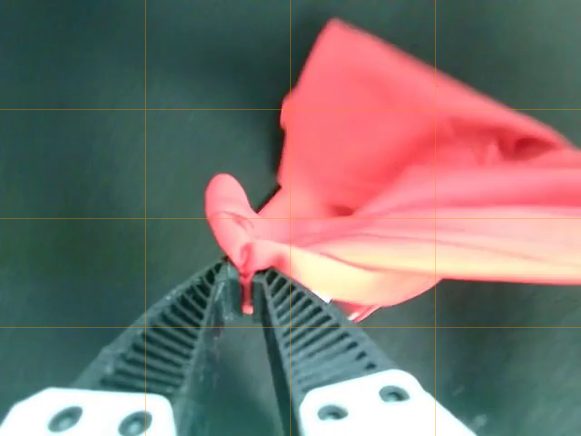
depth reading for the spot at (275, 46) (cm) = 28
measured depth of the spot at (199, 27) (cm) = 30
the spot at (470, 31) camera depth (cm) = 24
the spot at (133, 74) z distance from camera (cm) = 31
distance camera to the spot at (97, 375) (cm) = 8
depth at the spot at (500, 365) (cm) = 23
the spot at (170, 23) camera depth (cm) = 30
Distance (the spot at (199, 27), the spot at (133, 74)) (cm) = 6
